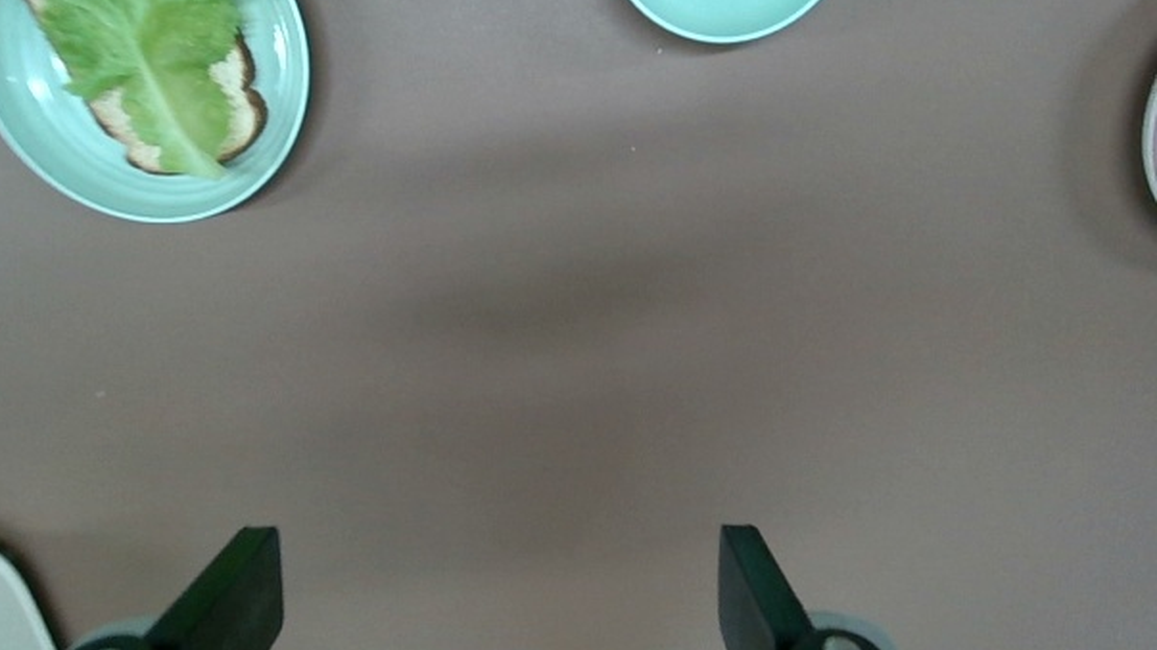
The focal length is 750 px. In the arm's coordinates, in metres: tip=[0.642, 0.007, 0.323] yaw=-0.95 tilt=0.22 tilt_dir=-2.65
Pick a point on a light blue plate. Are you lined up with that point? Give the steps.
Light blue plate: at (41, 119)
Going straight down, the gripper lands at: (546, 204)
Offset right in the image ≈ -0.309 m
Offset up in the image ≈ 0.061 m
Image right, in the arm's axes = (cos(yaw), sin(yaw)) = (cos(-0.95), sin(-0.95)) = (0.582, -0.813)
Image up, in the arm's axes = (-sin(yaw), cos(yaw)) = (0.813, 0.582)
Move = offset right × image right + offset up × image up = -0.309 × (0.582, -0.813) + 0.061 × (0.813, 0.582) = (-0.130, 0.287) m
Goal = tip + move = (0.642, 0.007) + (-0.130, 0.287) = (0.512, 0.294) m
Length of the move = √((-0.130)² + 0.287²) = 0.315 m
Lined up (within 0.02 m)? 0.315 ≥ 0.02, so no
